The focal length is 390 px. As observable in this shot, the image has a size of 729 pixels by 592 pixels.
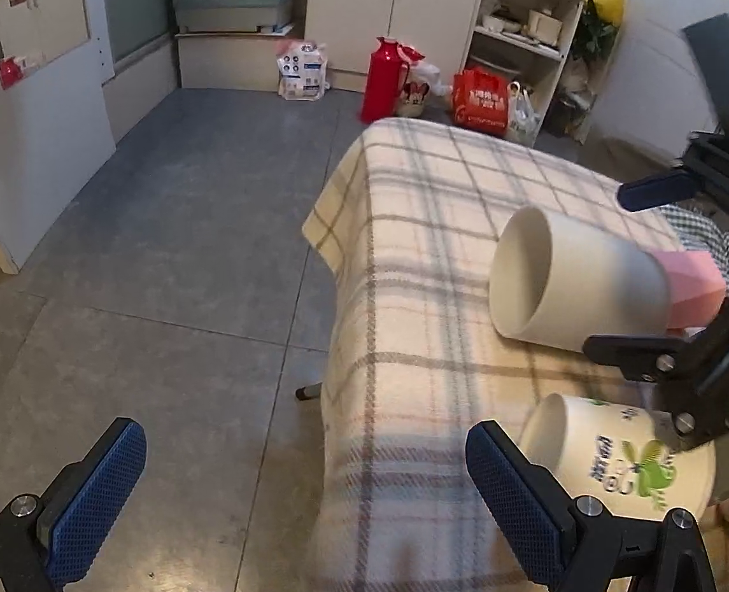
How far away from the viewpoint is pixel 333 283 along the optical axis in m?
0.888

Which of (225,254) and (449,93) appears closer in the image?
(225,254)

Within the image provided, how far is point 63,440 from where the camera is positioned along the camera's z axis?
0.530 m

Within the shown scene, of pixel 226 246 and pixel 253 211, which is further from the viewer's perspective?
pixel 253 211

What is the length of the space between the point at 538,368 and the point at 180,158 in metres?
1.244

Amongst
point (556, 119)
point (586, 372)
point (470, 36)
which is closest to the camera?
point (586, 372)

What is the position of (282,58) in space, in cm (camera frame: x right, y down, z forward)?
(-30.3, -98.7, 138.0)

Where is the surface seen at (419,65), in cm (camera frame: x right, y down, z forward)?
(24.2, -89.0, 133.0)

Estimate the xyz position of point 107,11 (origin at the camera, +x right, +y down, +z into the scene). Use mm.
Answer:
(-810, -991, 844)

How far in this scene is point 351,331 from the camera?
0.693ft

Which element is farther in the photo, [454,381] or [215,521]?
[215,521]

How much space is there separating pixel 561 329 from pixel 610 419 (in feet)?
0.195

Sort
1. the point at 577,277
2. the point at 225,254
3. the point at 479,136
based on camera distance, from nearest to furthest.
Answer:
the point at 577,277
the point at 479,136
the point at 225,254

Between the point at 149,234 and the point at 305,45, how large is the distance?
1.060m

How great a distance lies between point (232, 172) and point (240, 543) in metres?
0.992

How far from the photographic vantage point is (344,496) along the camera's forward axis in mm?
150

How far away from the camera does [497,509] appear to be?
0.088 metres

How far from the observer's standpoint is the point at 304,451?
0.641 m

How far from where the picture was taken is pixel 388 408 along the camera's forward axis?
0.565 feet

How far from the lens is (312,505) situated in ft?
1.916

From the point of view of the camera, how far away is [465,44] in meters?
1.411

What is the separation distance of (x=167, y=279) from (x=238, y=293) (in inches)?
6.94

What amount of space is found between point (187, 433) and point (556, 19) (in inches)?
85.30
